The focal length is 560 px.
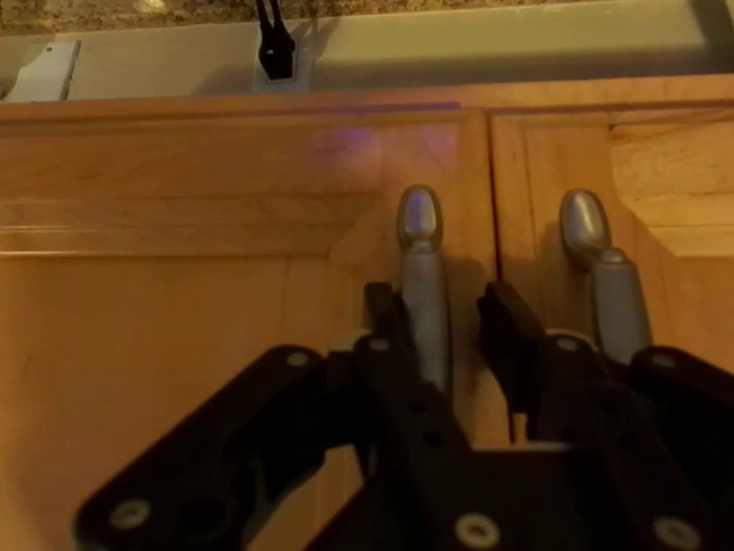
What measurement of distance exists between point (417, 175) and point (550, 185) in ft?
0.144

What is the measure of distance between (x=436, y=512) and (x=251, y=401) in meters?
0.044

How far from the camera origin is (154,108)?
222 millimetres

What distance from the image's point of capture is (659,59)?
0.623 meters

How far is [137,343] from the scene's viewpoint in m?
0.200

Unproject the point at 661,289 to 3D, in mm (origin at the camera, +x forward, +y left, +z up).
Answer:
(171, -87, -4)

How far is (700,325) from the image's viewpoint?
17.9cm

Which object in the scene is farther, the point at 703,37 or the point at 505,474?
the point at 703,37

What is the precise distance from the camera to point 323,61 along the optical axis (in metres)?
0.660

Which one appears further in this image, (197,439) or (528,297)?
(528,297)

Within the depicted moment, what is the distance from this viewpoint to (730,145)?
7.60 inches

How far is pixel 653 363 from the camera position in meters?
0.122

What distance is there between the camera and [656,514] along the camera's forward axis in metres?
0.073

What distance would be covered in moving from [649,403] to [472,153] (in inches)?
4.24

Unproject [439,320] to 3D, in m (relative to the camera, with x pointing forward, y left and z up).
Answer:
(0.161, -0.020, -0.013)

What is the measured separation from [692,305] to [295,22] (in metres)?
0.630

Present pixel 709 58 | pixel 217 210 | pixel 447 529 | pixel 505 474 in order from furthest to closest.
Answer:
pixel 709 58, pixel 217 210, pixel 505 474, pixel 447 529

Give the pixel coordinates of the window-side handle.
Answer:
(424,302)
